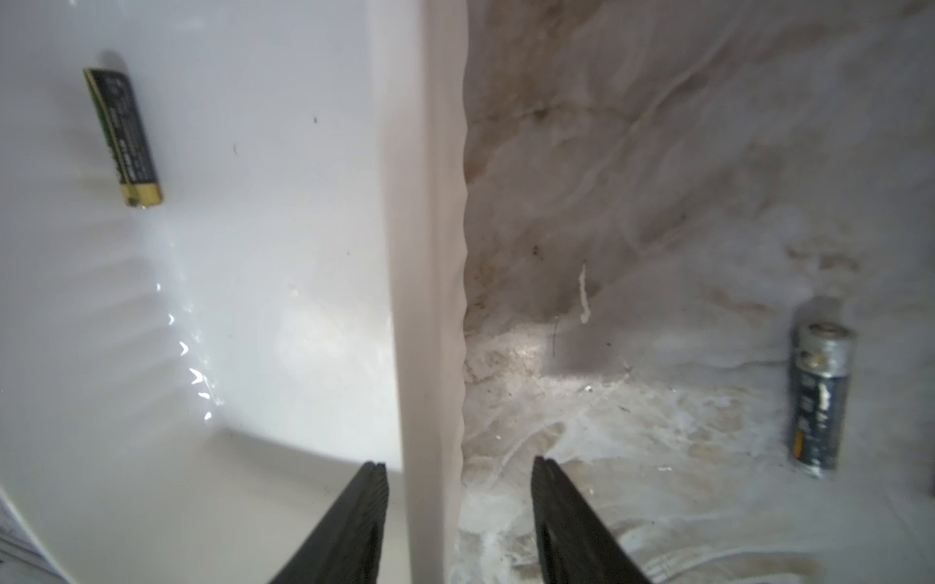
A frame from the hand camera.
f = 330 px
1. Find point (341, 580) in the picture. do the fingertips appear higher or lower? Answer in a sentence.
In the picture, the fingertips appear higher than point (341, 580).
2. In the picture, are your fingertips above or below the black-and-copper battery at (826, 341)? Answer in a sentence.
The fingertips appear below the black-and-copper battery at (826, 341) in the picture.
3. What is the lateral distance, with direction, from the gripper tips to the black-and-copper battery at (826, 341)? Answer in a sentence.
It's 9.1 centimetres to the right.
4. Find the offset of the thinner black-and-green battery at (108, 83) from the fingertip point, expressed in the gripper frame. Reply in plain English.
12.0 centimetres to the left, 9.7 centimetres up and 6.4 centimetres forward in the hand's frame.
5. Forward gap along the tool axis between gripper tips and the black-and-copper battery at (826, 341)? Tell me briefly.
0.6 centimetres more.
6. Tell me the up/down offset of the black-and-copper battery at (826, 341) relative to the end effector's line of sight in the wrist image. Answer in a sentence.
That's 4.0 centimetres up, gripper frame.
